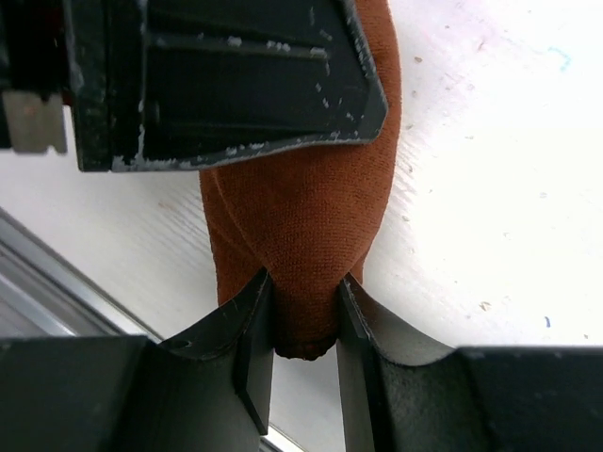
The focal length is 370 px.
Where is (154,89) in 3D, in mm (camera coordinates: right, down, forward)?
(-30, -27, 71)

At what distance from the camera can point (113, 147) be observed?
0.066 meters

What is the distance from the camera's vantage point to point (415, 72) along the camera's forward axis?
0.575ft

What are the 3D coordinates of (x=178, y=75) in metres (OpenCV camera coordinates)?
(-0.026, -0.031, 0.073)

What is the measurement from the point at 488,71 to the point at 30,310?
0.849 feet

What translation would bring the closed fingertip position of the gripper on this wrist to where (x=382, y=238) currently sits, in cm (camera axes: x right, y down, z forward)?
(3.7, -1.5, 3.1)

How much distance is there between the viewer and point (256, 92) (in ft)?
0.286

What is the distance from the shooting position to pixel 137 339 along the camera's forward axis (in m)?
0.035

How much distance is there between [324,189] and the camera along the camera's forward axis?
0.392 ft

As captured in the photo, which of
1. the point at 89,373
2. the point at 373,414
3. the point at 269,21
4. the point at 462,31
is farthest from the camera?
the point at 462,31

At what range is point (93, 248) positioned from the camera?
0.190 meters

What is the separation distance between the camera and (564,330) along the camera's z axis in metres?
0.178

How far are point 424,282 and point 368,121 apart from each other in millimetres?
95

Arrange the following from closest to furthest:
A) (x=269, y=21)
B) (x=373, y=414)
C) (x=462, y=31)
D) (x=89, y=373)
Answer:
(x=89, y=373), (x=373, y=414), (x=269, y=21), (x=462, y=31)

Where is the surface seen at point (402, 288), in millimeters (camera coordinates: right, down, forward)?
(46, 28, 182)

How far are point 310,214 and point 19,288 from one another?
0.173 metres

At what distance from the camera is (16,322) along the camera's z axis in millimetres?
192

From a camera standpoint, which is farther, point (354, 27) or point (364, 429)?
point (354, 27)

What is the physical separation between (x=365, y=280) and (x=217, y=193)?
89 millimetres

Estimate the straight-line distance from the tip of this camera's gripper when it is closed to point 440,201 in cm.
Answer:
7.8

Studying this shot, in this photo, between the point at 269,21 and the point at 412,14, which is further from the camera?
the point at 412,14

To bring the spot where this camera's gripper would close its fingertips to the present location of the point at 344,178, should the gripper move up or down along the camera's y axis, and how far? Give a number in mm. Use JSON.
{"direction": "up", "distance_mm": 36}

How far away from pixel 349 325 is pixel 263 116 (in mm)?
55

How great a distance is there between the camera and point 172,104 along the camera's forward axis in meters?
0.075

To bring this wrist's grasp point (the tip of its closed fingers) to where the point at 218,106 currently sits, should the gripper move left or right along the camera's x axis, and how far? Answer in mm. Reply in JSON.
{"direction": "left", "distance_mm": 19}

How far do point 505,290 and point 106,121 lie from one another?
0.592 feet

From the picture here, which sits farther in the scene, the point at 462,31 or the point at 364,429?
the point at 462,31
